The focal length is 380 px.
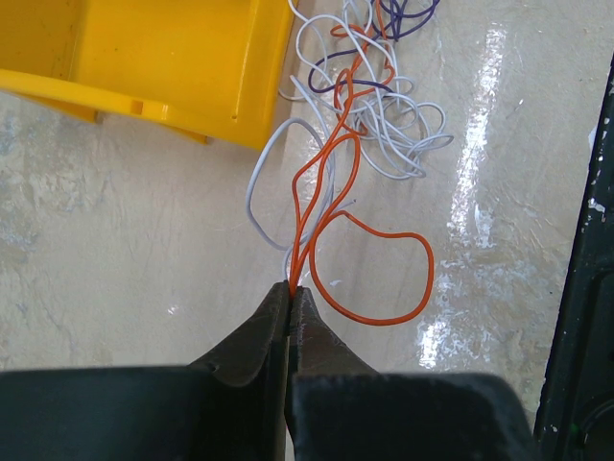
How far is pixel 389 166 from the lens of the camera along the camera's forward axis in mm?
249

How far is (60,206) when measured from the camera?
0.931ft

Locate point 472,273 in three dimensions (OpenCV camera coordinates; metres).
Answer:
(0.103, 0.026, 0.242)

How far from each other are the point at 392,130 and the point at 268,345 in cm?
19.7

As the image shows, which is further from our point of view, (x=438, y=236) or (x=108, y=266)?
(x=108, y=266)

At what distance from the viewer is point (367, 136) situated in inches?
9.86

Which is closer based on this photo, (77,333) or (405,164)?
(405,164)

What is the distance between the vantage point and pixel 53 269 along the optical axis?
286 millimetres

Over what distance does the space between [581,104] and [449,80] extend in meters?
0.082

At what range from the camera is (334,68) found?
0.253m

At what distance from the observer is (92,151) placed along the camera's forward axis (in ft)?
0.915

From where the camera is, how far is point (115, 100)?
190 millimetres

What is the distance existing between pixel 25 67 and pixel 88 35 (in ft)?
0.182

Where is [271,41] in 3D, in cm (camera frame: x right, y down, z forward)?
(-2.5, -11.5, 22.3)

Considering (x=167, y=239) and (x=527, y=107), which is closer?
(x=527, y=107)

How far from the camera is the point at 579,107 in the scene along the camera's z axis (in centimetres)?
23.1
